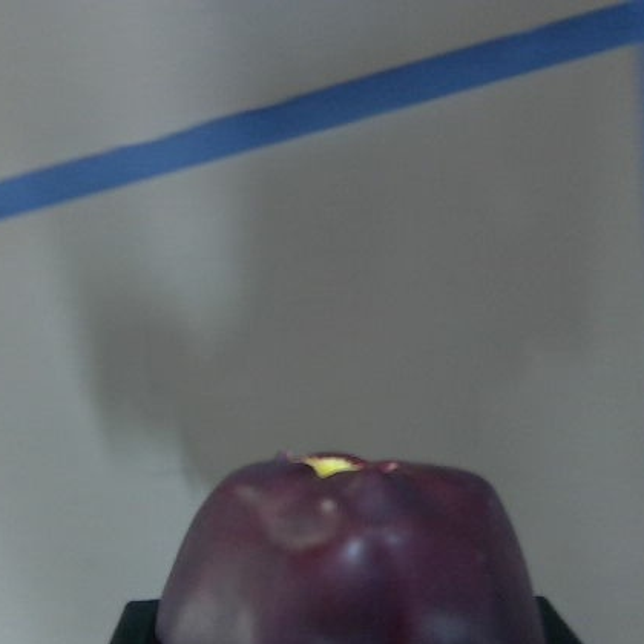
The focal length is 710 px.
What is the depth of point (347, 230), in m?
0.192
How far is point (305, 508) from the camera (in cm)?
14.7
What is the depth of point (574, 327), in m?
0.197
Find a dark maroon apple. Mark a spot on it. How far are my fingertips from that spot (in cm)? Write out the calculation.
Where the fingertips would meet: pixel (333, 625), depth ≈ 16.0 cm
Dark maroon apple: pixel (338, 583), depth ≈ 13.4 cm
Forward = object depth - fingertip depth = 13.4 - 16.0 = -2.6 cm
Right of the fingertips ≈ -0.1 cm
Down from the fingertips ≈ -1.7 cm
Distance = sqrt(forward^2 + right^2 + down^2) = sqrt((-2.6)^2 + (-0.1)^2 + (-1.7)^2) = 3.1 cm
